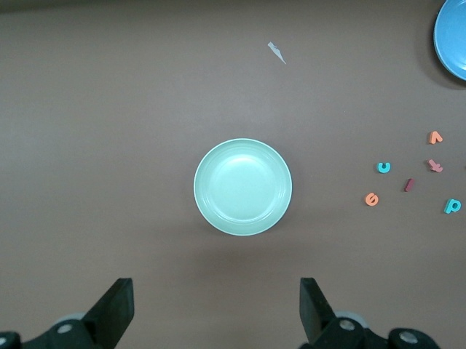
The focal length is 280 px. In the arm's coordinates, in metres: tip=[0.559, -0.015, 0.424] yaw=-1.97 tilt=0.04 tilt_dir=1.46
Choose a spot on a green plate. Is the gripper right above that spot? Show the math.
Green plate: pixel (242, 186)
Going straight down, the gripper lands at: (238, 187)
Gap right in the picture: about 0.008 m
Gap up in the picture: about 0.001 m
Picture right, in the arm's axes = (cos(yaw), sin(yaw)) = (cos(-1.97), sin(-1.97)) = (-0.389, -0.921)
Picture up, in the arm's axes = (-sin(yaw), cos(yaw)) = (0.921, -0.389)
Move = gap right * picture right + gap up * picture up = 0.008 * (-0.389, -0.921) + 0.001 * (0.921, -0.389) = (-0.002, -0.008) m
Goal = tip + move = (0.559, -0.015) + (-0.002, -0.008) = (0.557, -0.023) m
Distance to move = sqrt((-0.002)^2 + (-0.008)^2) = 0.008 m
Lined up (within 0.02 m)? 0.008 < 0.02, so yes
